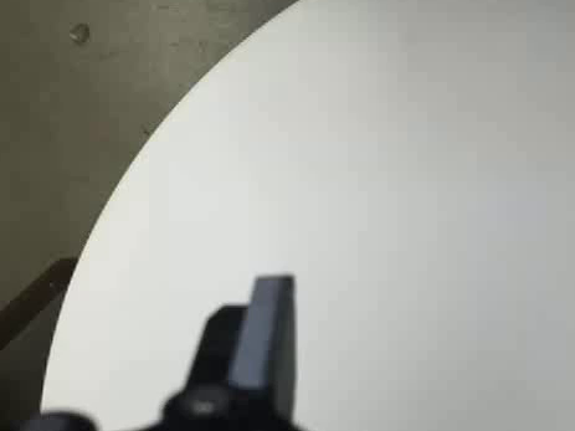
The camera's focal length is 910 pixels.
1. Find the distance between the surface at <34, 10> and the surface at <212, 216>.
1) 40.9 cm
2) 83.0 cm
2)
2. Distance of the surface at <92, 157> from the lens?
1) 142.0 cm
2) 32.7 cm
3) 68.1 cm
4) 15.7 cm
1)
3. depth of the surface at <325, 340>
1) 102.3 cm
2) 219.6 cm
3) 69.8 cm
4) 149.9 cm
3)
4. Estimate the distance from the camera to the surface at <34, 10>.
1) 230.7 cm
2) 380.8 cm
3) 139.8 cm
3)
